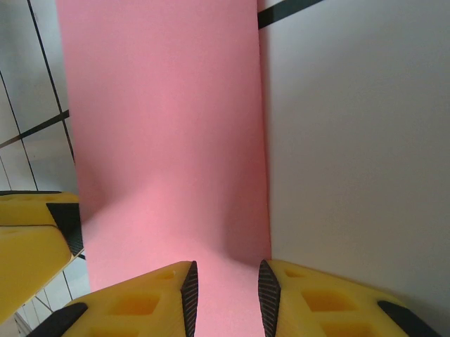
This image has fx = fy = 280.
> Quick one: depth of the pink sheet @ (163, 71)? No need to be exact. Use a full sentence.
From the lens, the pink sheet is about 99 mm away.
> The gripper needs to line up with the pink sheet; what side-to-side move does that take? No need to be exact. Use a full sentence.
The side-to-side move that centers the gripper on the pink sheet is 24 mm left.
